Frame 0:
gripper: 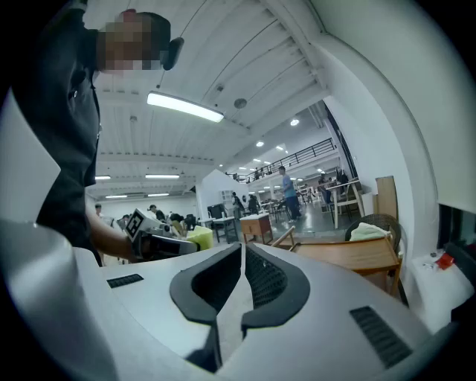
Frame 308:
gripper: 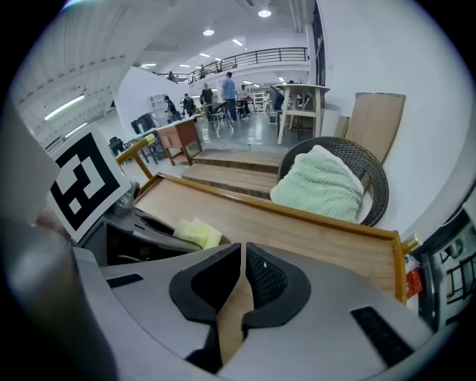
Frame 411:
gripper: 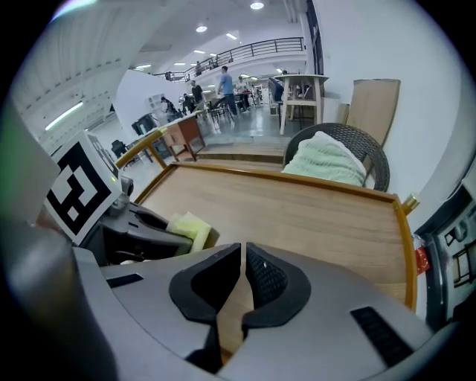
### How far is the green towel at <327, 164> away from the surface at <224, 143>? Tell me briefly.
Around 1.6 metres.

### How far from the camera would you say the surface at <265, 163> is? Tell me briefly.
It's 1.3 metres away.

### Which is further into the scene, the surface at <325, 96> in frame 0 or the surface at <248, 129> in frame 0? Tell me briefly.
I think the surface at <248, 129> in frame 0.

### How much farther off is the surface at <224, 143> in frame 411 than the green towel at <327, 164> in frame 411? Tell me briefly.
Around 1.3 metres deeper.

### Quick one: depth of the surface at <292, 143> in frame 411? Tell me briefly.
I'd say 0.6 metres.

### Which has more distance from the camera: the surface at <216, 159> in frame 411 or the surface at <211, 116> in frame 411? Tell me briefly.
The surface at <211, 116> in frame 411 is the more distant one.

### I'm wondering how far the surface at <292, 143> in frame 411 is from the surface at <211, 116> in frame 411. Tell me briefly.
Estimated: 3.1 metres.

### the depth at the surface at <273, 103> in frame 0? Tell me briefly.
I'd estimate 1.9 metres.

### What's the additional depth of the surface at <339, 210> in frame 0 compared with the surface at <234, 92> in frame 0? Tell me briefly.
0.8 metres.

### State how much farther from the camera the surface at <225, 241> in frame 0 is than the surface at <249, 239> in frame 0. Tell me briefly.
About 0.5 metres further away.

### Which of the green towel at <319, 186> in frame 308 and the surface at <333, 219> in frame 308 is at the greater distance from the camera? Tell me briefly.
Probably the green towel at <319, 186> in frame 308.

